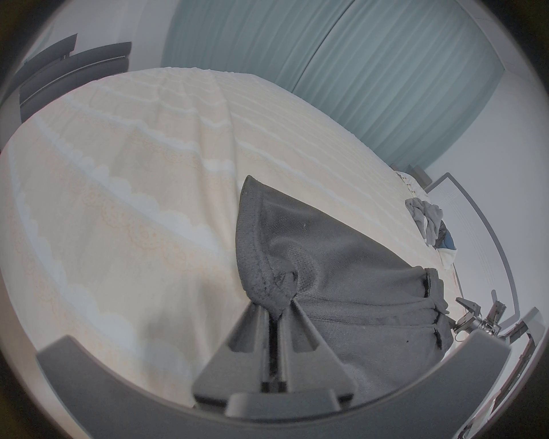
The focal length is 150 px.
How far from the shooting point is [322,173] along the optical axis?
0.24 metres

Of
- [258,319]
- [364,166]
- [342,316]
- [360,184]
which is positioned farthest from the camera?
[364,166]

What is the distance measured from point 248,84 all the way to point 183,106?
1.496ft

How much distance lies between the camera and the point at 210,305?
3.08 inches

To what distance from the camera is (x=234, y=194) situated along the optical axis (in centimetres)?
13.3

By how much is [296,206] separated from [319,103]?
1436 millimetres

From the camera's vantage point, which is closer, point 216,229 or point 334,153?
point 216,229

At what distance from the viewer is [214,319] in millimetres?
75

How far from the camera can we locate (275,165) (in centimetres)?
19.1

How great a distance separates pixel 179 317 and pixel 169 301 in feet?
0.04

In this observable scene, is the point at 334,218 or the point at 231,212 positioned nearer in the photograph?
the point at 231,212

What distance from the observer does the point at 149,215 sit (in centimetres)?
8.7

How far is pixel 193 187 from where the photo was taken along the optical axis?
4.56 inches

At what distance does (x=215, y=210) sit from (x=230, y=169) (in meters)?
0.06

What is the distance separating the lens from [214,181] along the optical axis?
13.0 centimetres

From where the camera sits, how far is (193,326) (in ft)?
0.22

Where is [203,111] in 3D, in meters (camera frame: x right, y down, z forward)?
(-0.113, -0.174, 0.191)

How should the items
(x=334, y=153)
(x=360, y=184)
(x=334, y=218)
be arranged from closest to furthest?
(x=334, y=218) < (x=360, y=184) < (x=334, y=153)

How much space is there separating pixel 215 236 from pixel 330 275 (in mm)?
106

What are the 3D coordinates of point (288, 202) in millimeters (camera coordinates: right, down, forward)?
(15, -18, 152)

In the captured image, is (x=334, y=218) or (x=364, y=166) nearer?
(x=334, y=218)

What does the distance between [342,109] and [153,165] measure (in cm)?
153.5

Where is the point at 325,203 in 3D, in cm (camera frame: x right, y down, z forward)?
(7.0, -2.2, 19.5)
